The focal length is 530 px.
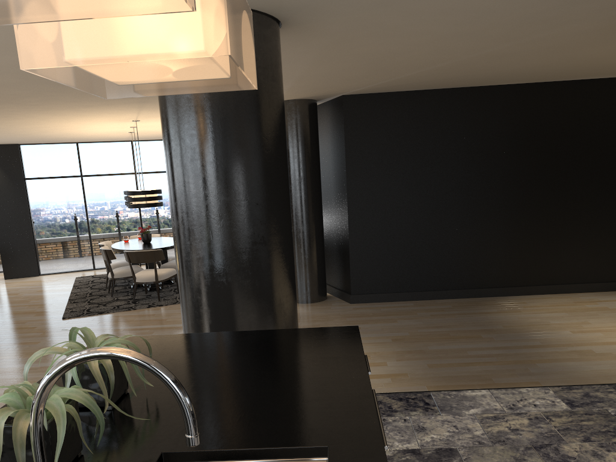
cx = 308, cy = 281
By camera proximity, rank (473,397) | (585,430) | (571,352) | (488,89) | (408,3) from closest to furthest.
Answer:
(585,430)
(408,3)
(473,397)
(571,352)
(488,89)

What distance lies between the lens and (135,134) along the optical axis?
33.7 ft

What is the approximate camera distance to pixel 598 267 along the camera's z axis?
278 inches

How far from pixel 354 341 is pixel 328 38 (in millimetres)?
2741

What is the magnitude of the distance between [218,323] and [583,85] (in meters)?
5.85

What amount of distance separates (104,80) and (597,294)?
6.90 m

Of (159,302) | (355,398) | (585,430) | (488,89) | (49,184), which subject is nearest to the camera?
(355,398)

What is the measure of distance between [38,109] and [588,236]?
7168 mm

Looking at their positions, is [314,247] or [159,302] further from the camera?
[159,302]

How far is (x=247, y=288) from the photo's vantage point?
340cm

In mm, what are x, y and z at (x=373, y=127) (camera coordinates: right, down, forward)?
(839, -1980, 6825)

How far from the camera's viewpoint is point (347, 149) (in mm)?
6888

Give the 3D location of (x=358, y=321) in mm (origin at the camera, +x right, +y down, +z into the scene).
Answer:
(603, 476, 6376)

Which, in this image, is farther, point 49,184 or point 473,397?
point 49,184

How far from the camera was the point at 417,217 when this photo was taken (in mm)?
7028

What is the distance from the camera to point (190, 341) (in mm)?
2279

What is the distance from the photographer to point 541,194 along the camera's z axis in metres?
6.91

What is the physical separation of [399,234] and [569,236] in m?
2.24

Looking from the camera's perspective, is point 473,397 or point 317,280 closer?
point 473,397

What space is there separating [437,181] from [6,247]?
8.93 metres

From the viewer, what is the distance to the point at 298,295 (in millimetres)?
7441

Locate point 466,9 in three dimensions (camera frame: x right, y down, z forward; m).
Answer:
(1.03, -1.76, 3.44)

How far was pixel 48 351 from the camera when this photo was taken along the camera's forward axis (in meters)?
1.63
